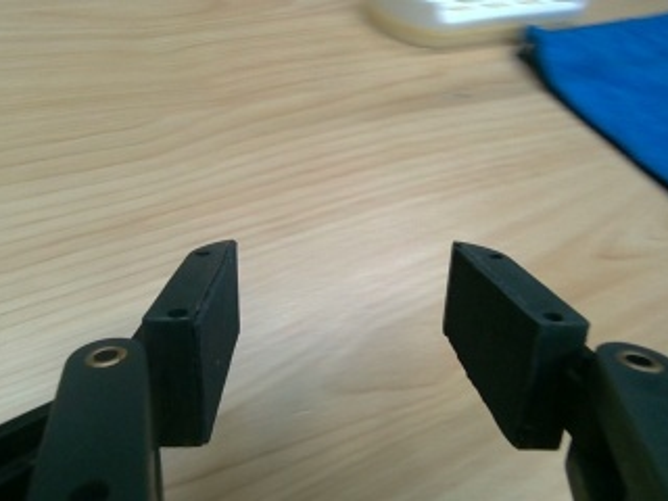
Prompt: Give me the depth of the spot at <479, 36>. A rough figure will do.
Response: about 29 cm

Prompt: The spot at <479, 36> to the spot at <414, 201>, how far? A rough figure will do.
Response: about 16 cm

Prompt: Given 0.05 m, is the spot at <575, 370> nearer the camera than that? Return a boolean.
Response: false

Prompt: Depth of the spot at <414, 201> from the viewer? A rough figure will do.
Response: about 19 cm

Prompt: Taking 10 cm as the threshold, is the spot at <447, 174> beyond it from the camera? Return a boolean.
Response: true

